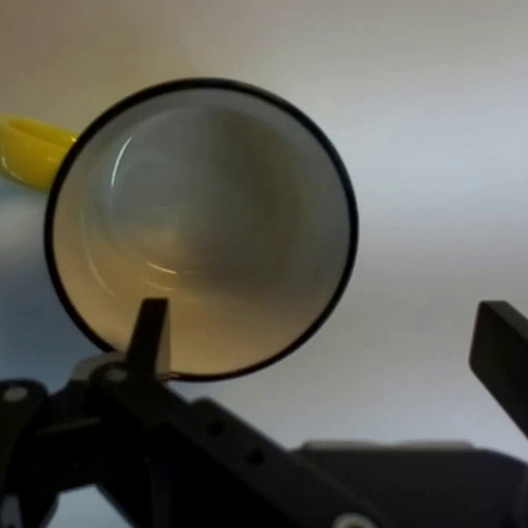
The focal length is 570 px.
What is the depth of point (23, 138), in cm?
18.0
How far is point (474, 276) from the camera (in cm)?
28.3
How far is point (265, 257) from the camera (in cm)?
25.2
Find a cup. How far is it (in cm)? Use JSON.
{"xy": [200, 219], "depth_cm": 25.5}
